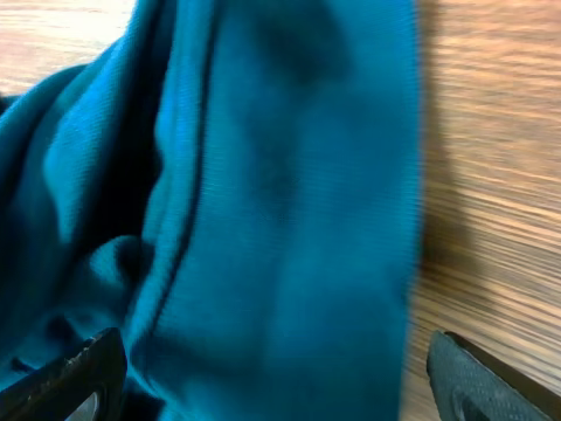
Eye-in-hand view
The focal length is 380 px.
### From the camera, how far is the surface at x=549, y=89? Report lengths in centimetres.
Maybe 10.2 cm.

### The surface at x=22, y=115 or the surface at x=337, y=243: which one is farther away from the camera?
The surface at x=22, y=115, by depth.

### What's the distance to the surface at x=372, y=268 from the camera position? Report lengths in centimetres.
Maybe 11.9 cm.

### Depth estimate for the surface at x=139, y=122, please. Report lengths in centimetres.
Approximately 15.6 cm.

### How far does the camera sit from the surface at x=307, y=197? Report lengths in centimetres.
12.6 cm, roughly.

